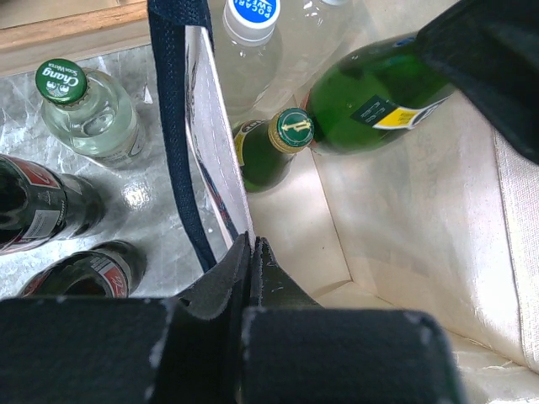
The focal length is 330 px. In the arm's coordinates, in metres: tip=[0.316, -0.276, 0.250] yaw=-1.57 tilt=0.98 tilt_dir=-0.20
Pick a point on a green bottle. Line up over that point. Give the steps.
Green bottle: at (375, 96)
Where the gripper would land: (206, 233)
Offset right in the picture ~ 0.071 m
Offset up in the picture ~ 0.082 m
Picture right, in the arm's axes = (cos(yaw), sin(yaw)) = (cos(-1.57), sin(-1.57)) = (0.001, -1.000)
Picture up, in the arm's axes = (-sin(yaw), cos(yaw)) = (1.000, 0.001)
Move = offset right * picture right + offset up * picture up = 0.071 * (0.001, -1.000) + 0.082 * (1.000, 0.001) = (0.082, -0.071) m
Target = tip + move = (0.316, -0.276) + (0.082, -0.071) = (0.398, -0.347) m
Length of the move = sqrt(0.082**2 + (-0.071)**2) = 0.108 m
Lined up to begin with (within 0.02 m)? 0.108 >= 0.02, so no
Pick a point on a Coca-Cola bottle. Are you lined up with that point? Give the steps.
Coca-Cola bottle: at (45, 205)
Where the gripper would land: (206, 233)
Offset right in the picture ~ -0.112 m
Offset up in the picture ~ 0.018 m
Picture right, in the arm's axes = (cos(yaw), sin(yaw)) = (cos(-1.57), sin(-1.57)) = (0.001, -1.000)
Picture up, in the arm's axes = (-sin(yaw), cos(yaw)) = (1.000, 0.001)
Move = offset right * picture right + offset up * picture up = -0.112 * (0.001, -1.000) + 0.018 * (1.000, 0.001) = (0.018, 0.112) m
Target = tip + move = (0.316, -0.276) + (0.018, 0.112) = (0.334, -0.164) m
Length of the move = sqrt(0.018**2 + 0.112**2) = 0.113 m
Lined up (within 0.02 m)? 0.113 >= 0.02, so no
